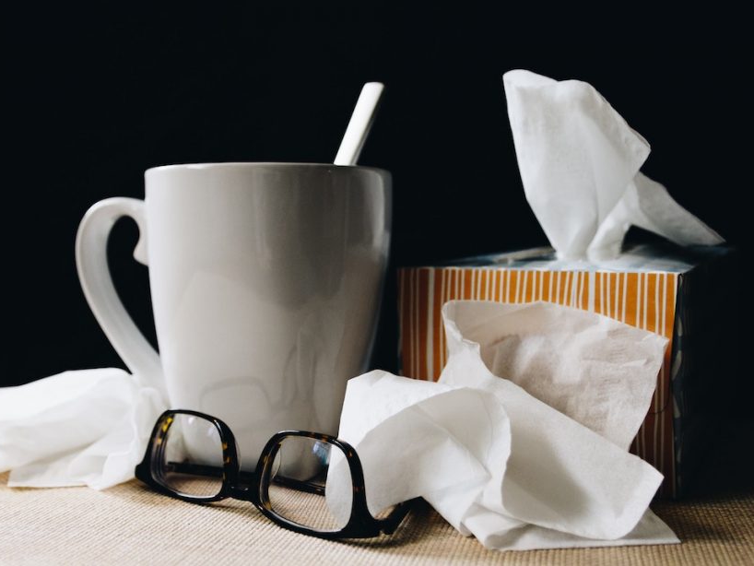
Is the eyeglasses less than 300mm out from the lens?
No.
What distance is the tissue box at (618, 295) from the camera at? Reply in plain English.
The camera is 453mm from the tissue box at (618, 295).
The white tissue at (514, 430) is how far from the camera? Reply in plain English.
437mm from the camera.
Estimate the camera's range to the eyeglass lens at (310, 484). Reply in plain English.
Roughly 475mm from the viewpoint.
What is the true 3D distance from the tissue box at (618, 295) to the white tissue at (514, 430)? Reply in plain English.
Somewhere around 69mm.
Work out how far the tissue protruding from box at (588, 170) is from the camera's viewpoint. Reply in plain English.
481mm from the camera.
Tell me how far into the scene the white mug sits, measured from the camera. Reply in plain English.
It's 469mm away.
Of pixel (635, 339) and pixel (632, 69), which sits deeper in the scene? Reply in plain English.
Pixel (632, 69).
